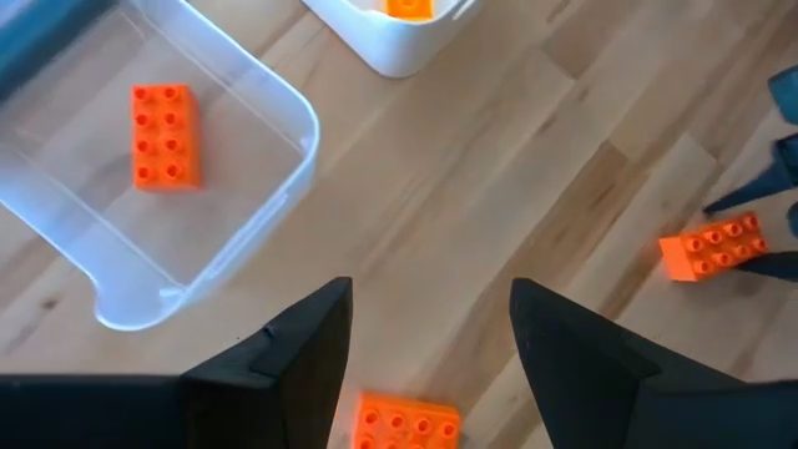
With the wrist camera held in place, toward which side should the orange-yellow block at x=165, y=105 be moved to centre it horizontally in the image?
Right
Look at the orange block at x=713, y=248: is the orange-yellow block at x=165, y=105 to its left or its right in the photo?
Left
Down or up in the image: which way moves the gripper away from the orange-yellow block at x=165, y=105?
Down
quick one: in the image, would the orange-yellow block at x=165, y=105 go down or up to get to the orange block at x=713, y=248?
Down
